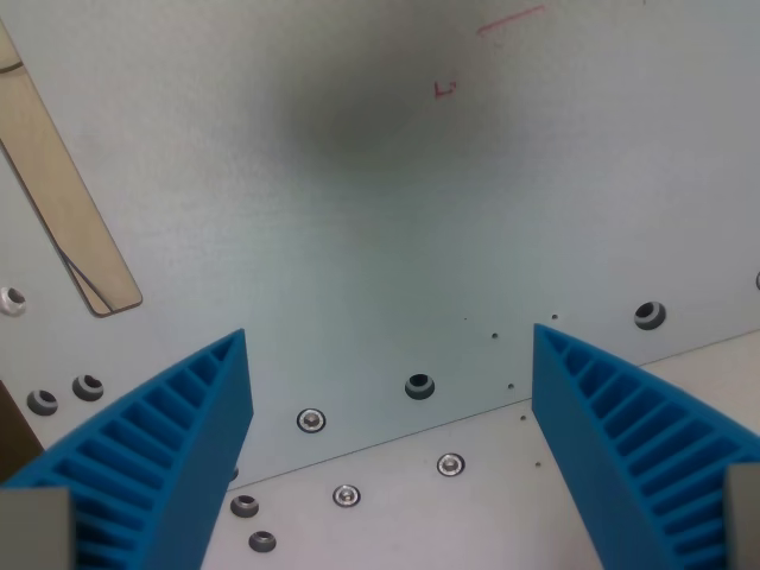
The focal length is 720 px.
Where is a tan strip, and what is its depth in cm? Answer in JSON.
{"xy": [59, 202], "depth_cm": 38.7}
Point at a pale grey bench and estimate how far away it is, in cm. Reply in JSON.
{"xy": [392, 226], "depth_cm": 39.7}
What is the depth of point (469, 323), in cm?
42.4
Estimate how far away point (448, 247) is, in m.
0.403
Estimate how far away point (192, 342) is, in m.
0.425
